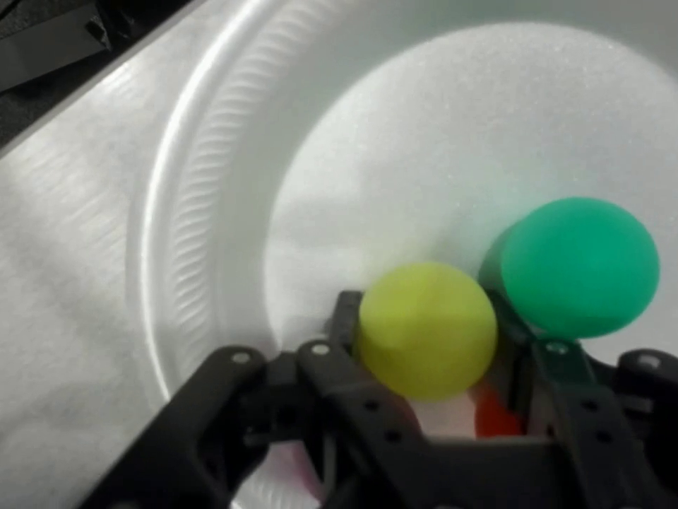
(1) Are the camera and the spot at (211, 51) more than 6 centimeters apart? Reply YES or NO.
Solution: YES.
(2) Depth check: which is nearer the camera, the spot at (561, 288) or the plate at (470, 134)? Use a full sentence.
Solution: The spot at (561, 288) and the plate at (470, 134) differ in depth, and the closer of them is the spot at (561, 288).
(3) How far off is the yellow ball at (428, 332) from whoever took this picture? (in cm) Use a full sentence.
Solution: The distance between the camera and the yellow ball at (428, 332) comes out to 14.2 centimeters.
